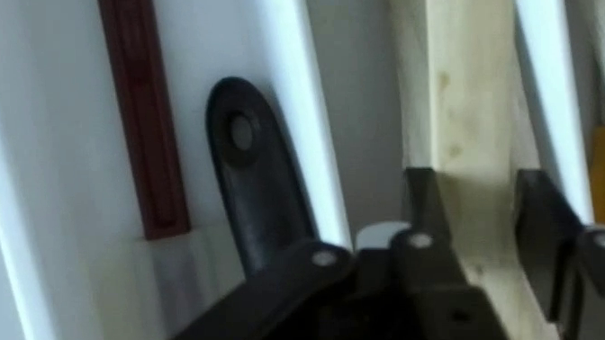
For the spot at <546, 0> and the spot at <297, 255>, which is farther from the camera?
The spot at <546, 0>
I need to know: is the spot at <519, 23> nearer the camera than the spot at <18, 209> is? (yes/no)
No
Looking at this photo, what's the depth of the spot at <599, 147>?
0.269 m
